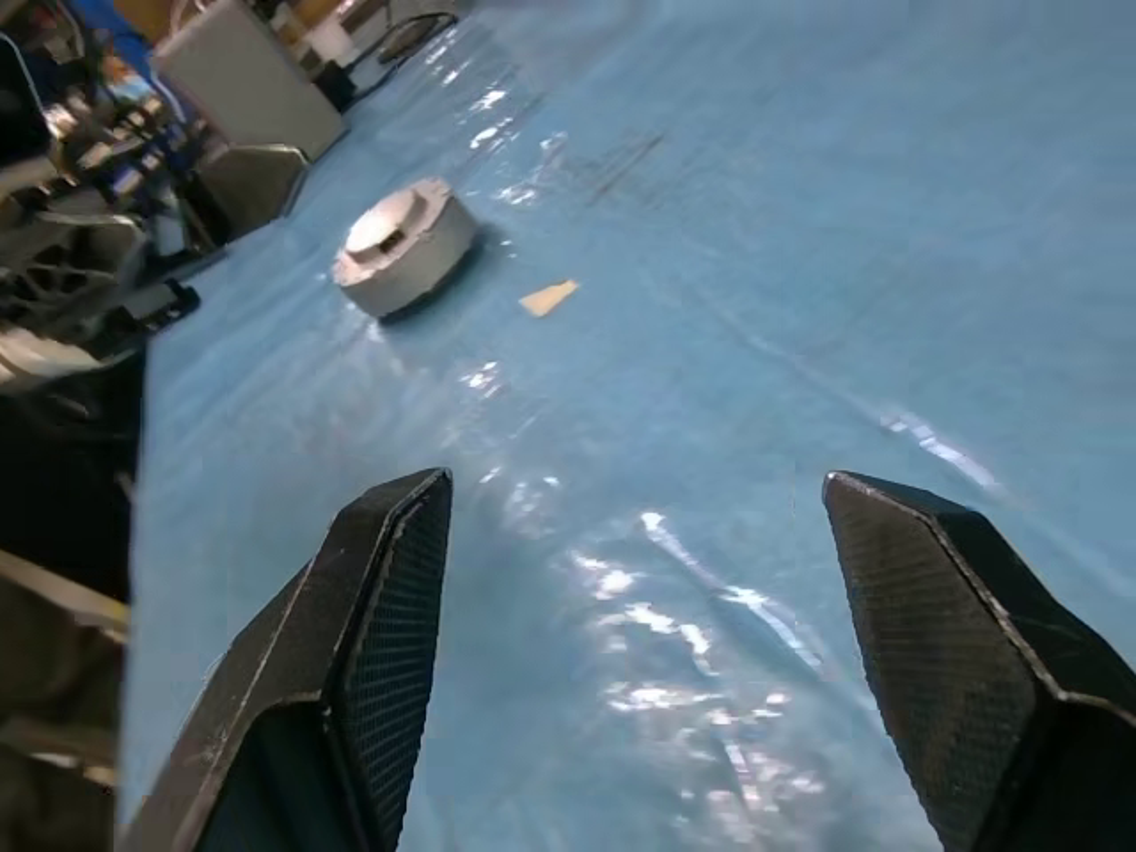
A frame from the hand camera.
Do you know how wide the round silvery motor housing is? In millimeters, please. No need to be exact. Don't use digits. eighty millimetres
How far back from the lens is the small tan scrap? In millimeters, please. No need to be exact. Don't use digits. three hundred thirty-five millimetres
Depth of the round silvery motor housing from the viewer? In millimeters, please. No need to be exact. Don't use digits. three hundred seventy-one millimetres
